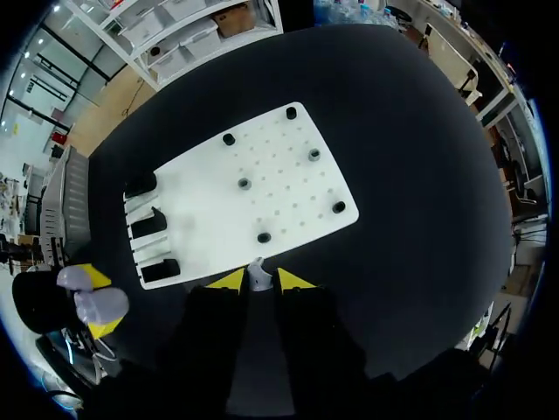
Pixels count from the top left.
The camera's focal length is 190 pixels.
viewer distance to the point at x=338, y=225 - 178 millimeters
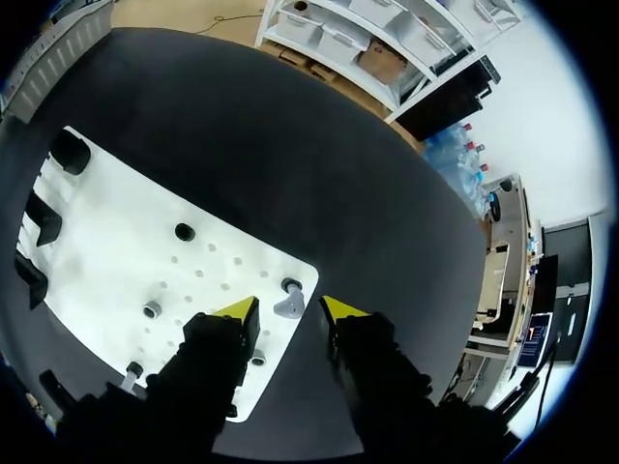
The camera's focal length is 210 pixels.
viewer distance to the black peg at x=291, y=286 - 125 millimeters
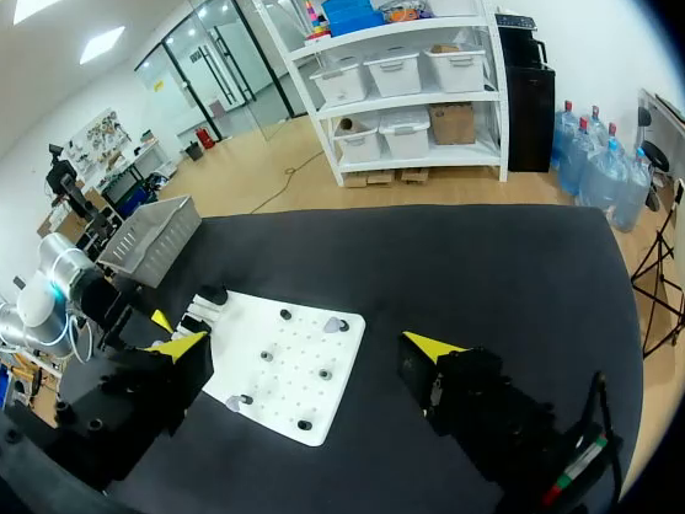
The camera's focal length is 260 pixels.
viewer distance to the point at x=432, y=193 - 1504 millimeters
